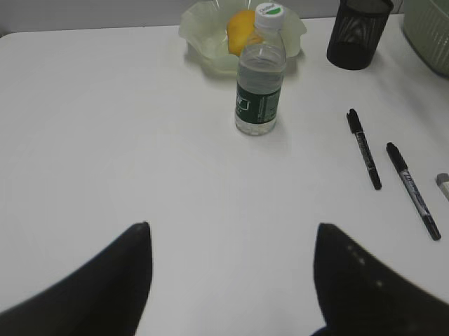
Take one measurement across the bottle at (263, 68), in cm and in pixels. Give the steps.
Actual size ~ 5.5 cm
Opposite edges: (239, 65), (284, 72)
Size in pixels = sqrt((284 - 239)**2 + (72 - 65)**2) = 46 px
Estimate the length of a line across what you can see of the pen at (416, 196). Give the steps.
Actual size ~ 14.2 cm
Opposite edges: (389, 142), (437, 239)
Size in pixels = sqrt((437 - 389)**2 + (239 - 142)**2) = 108 px
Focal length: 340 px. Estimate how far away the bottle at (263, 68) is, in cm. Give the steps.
Depth = focal length * actual size / size in pixels = 340 * 5.5 / 46 = 40.7 cm
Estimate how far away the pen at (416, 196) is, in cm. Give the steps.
Depth = focal length * actual size / size in pixels = 340 * 14.2 / 108 = 44.7 cm
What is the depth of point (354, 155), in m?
0.470
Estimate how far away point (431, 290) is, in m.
0.353
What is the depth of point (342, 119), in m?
0.517
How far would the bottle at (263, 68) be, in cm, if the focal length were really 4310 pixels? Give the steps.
Depth = focal length * actual size / size in pixels = 4310 * 5.5 / 46 = 515.3 cm
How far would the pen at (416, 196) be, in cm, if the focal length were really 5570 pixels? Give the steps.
Depth = focal length * actual size / size in pixels = 5570 * 14.2 / 108 = 732.4 cm
